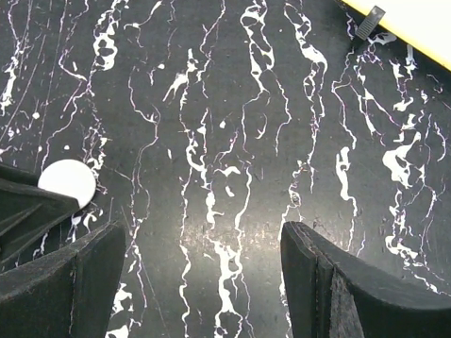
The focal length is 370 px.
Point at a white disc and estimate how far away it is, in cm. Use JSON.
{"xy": [67, 177], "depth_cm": 33.2}
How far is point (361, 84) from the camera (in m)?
0.377
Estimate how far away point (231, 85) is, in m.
0.378
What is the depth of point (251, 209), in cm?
35.0
